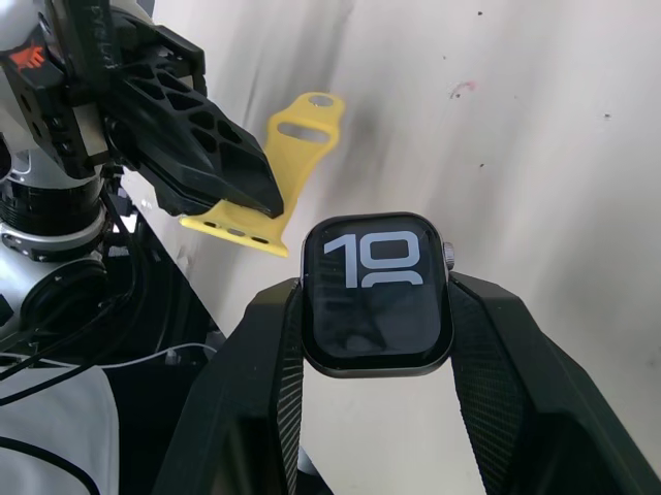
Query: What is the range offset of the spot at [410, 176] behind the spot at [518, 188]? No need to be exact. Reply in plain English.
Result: That's about 38 millimeters.
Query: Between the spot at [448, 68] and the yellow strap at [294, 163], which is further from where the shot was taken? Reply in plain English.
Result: The spot at [448, 68] is further away.
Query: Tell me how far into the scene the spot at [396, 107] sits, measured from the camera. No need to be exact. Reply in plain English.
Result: Close to 187 millimeters.
